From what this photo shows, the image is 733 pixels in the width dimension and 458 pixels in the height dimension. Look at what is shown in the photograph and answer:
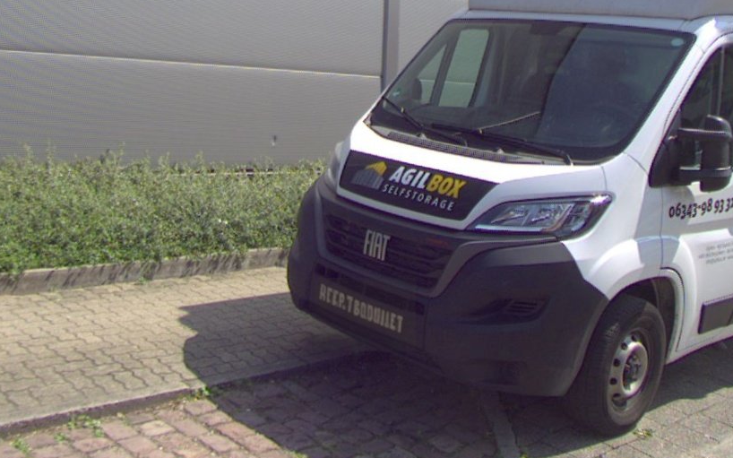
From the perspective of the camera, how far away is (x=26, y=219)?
6.45 m

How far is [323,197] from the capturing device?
199 inches

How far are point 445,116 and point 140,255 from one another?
8.57 feet

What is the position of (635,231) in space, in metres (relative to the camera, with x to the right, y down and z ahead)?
(1.28, 0.00, 4.37)

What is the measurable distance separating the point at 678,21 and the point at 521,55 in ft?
5.66

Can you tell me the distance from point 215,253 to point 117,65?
2113 mm

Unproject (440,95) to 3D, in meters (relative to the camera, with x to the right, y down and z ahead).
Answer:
(0.50, -0.88, 6.06)

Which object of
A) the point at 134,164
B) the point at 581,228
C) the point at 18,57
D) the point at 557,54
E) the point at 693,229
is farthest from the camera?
the point at 134,164

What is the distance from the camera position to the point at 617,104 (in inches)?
199

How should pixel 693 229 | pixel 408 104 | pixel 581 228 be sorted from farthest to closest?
pixel 408 104 > pixel 693 229 > pixel 581 228

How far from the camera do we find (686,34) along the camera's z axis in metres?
4.75

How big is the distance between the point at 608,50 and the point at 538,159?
199 centimetres

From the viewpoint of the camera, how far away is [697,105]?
15.0 feet

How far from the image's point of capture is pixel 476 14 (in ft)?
18.9

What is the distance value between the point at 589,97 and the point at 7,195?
14.3 ft

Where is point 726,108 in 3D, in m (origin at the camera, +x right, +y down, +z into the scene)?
(2.09, -0.68, 5.32)

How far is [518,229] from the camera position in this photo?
4429 mm

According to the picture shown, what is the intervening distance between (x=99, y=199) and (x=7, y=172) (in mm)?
1048

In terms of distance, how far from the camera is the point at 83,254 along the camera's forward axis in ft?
20.8

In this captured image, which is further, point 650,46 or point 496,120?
point 650,46

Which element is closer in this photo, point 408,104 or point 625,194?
point 625,194

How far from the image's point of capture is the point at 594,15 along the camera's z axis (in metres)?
5.14

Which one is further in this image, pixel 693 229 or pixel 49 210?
pixel 49 210
